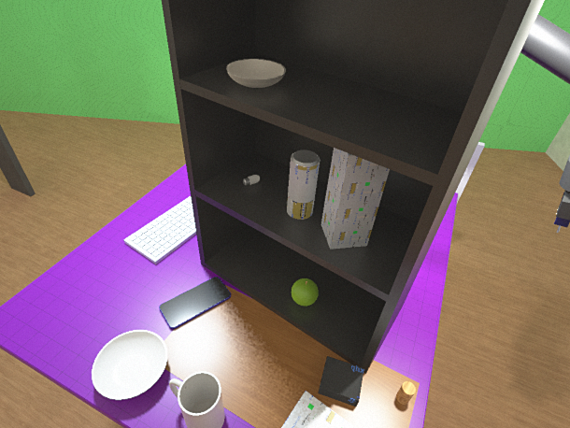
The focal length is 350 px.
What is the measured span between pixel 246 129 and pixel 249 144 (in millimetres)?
47

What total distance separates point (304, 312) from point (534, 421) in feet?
4.689

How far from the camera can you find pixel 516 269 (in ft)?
7.256

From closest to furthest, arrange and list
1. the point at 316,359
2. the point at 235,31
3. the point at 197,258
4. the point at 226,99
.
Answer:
the point at 226,99, the point at 235,31, the point at 316,359, the point at 197,258

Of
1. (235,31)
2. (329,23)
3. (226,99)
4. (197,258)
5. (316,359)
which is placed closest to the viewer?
(226,99)

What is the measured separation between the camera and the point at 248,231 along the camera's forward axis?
101.9 cm

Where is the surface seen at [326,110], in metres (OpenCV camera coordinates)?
(0.064, -0.159, 0.542)

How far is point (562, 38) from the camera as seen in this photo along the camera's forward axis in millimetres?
555

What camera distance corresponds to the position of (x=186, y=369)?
2.386 ft

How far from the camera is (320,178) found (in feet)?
2.669

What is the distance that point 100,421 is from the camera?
57.04 inches

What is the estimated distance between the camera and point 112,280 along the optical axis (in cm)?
88.4

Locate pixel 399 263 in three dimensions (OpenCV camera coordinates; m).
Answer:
(0.205, 0.089, 0.634)

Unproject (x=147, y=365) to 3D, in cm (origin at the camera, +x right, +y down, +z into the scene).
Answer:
(-28.2, 31.0, 72.4)

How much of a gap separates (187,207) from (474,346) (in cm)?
160.1

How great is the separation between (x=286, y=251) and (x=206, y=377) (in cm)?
41.5

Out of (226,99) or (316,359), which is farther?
(316,359)

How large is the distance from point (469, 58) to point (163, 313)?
0.774 meters

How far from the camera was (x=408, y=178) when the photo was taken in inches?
26.86

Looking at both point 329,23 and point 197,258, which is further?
point 197,258

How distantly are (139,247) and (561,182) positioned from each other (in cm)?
97.5

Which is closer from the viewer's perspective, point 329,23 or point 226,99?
point 226,99

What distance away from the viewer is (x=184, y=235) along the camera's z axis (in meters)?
0.995
